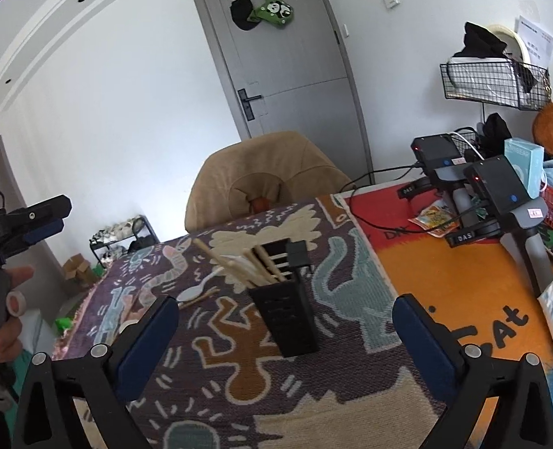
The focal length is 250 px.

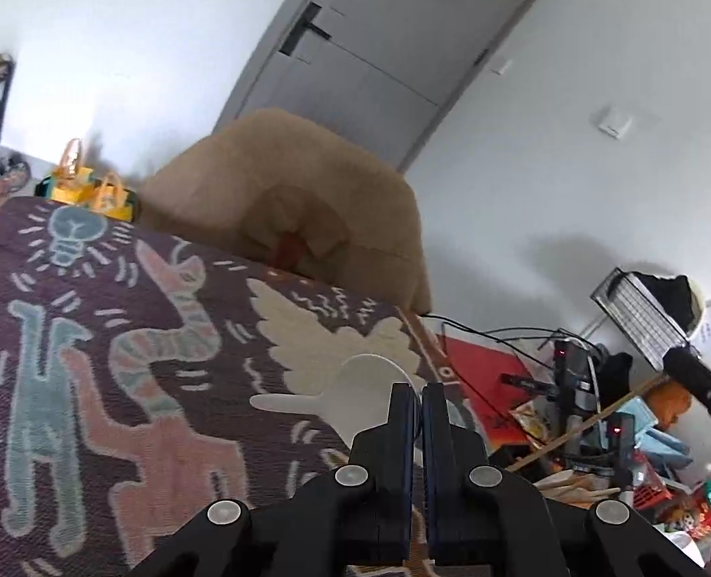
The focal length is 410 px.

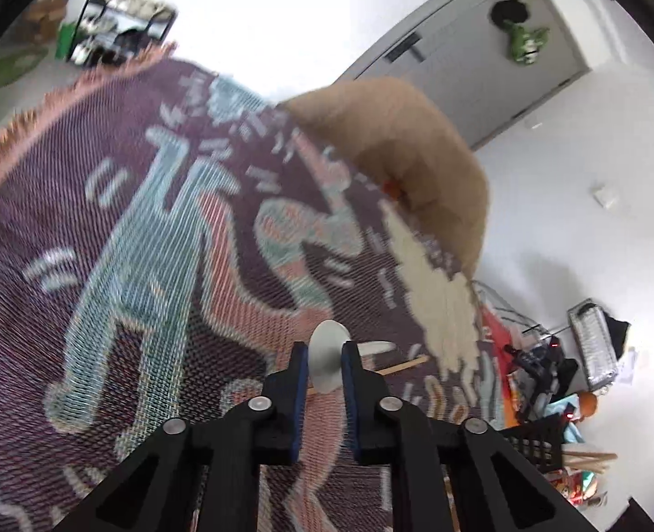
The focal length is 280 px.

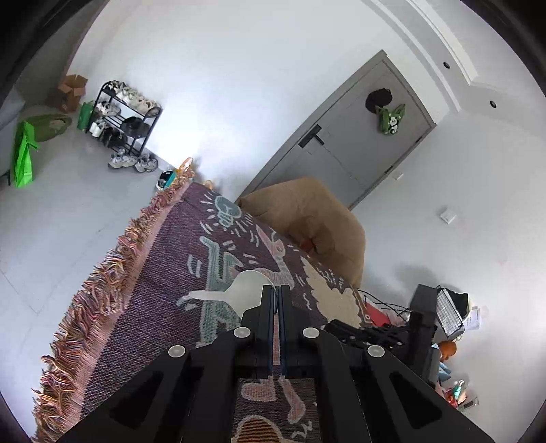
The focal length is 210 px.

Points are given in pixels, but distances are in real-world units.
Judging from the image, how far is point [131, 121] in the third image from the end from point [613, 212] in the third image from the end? 69.7 in
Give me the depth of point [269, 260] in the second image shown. 29.1 in
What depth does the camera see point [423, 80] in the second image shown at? 63.1 in
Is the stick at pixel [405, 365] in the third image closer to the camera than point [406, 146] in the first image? Yep
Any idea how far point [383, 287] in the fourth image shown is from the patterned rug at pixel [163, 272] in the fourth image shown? 50.5 in
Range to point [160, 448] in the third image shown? 2.1 in
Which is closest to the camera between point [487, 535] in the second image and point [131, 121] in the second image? Point [487, 535] in the second image
